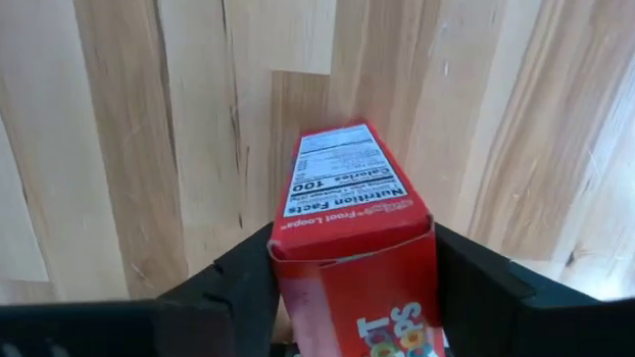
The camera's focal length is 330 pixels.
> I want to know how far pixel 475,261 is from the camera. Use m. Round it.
The camera is 0.08 m from pixel 475,261.
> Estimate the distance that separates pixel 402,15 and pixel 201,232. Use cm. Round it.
Estimated: 18 cm.
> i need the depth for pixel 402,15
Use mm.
It's about 170 mm away.
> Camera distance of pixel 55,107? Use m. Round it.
Close to 0.19 m.
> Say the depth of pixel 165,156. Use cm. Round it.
It's about 20 cm away.
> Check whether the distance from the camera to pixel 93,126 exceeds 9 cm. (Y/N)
Y.
